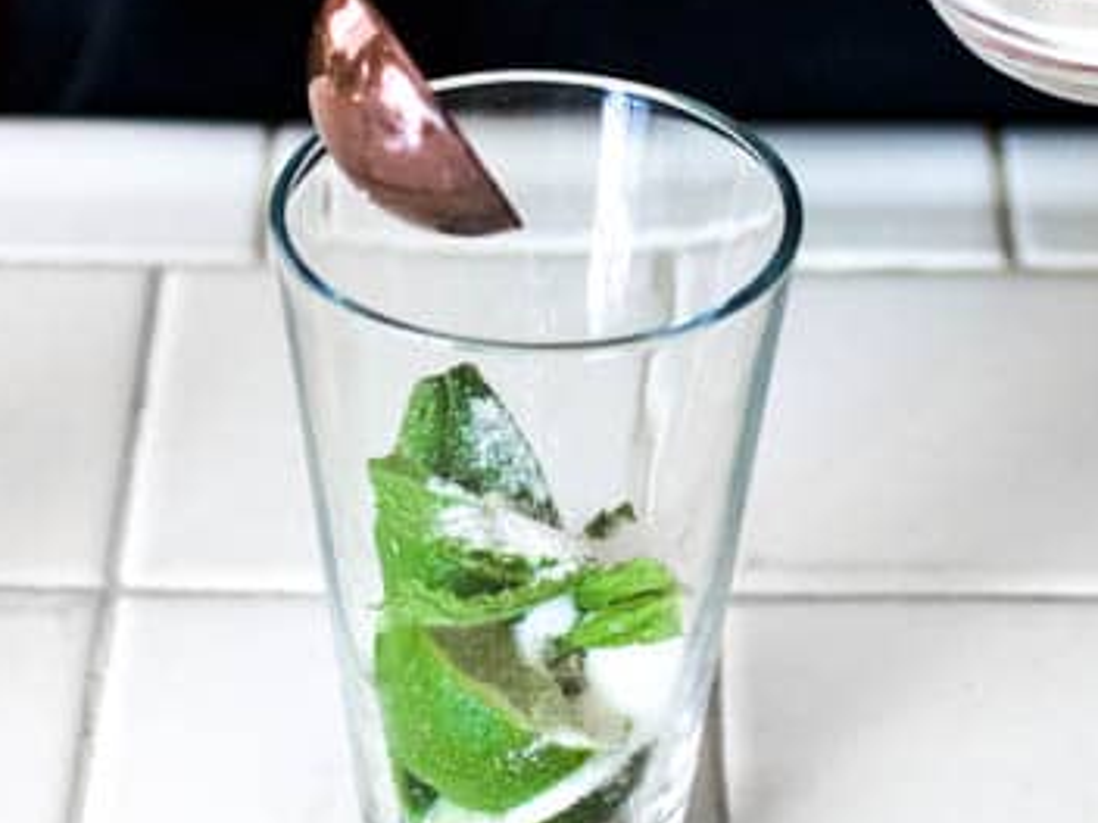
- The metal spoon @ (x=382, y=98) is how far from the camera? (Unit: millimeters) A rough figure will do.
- 738mm
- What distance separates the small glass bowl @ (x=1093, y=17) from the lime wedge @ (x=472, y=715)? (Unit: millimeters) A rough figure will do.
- 165mm
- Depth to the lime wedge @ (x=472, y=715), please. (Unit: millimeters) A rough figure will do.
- 704mm
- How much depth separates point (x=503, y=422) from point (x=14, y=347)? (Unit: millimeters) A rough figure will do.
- 164mm
